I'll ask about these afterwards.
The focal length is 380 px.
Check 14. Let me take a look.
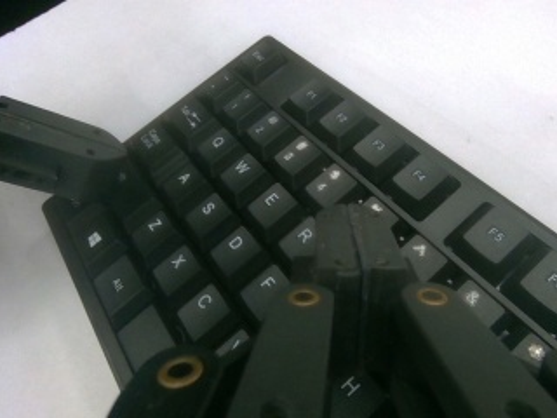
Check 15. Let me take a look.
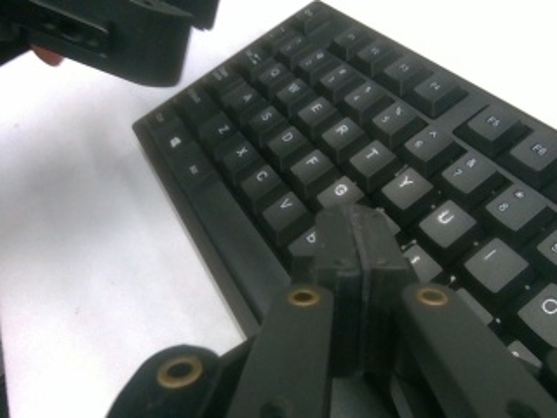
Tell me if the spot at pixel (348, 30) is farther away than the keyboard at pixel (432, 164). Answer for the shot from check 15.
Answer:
Yes
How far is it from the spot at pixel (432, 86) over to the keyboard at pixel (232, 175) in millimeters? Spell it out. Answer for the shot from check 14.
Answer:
Ninety-eight millimetres
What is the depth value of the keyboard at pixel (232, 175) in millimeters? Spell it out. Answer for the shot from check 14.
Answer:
One hundred forty millimetres
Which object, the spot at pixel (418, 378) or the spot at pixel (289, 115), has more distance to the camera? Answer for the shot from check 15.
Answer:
The spot at pixel (289, 115)
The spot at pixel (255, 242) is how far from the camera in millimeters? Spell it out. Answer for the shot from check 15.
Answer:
One hundred thirty-nine millimetres
